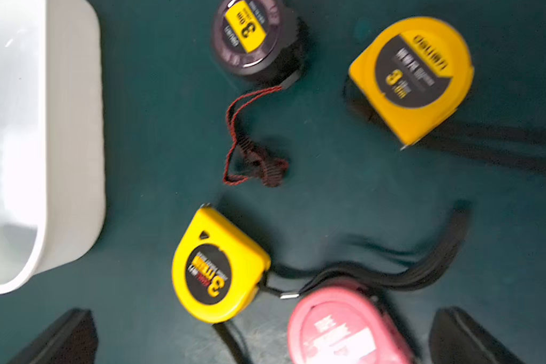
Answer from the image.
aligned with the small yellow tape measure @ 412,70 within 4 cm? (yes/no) no
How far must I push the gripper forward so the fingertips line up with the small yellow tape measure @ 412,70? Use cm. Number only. 13.2
